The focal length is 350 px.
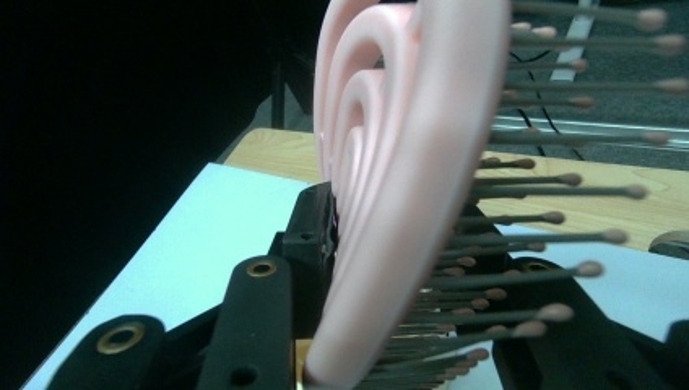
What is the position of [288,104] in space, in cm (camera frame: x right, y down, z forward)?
(-25.3, -41.0, 161.4)

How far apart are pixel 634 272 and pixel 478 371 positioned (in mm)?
132

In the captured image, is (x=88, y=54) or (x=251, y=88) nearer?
(x=88, y=54)

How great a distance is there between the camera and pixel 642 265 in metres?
0.251

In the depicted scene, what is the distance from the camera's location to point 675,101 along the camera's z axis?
992mm

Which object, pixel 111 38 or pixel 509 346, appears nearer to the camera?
pixel 509 346

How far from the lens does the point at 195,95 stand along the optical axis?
3.613 feet

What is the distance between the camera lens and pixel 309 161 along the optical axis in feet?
1.578

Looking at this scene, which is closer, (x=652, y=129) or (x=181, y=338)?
(x=181, y=338)

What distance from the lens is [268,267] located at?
2.93 inches

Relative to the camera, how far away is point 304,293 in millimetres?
78

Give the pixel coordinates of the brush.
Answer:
(390,187)

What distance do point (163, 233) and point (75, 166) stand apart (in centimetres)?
56.0

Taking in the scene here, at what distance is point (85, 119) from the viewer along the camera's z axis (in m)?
0.843

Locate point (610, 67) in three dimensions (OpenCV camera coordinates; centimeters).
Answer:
(88.1, -42.0, 115.8)

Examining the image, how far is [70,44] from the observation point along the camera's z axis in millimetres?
790

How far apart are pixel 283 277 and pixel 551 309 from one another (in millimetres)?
49

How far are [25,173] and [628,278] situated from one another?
104.2cm
